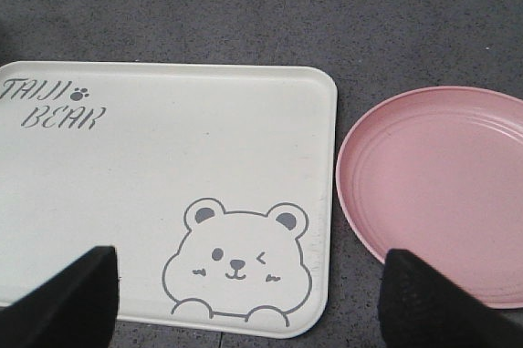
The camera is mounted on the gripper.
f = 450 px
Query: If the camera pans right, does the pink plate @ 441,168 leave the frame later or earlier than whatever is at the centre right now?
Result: later
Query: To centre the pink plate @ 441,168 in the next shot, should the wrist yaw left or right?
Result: right
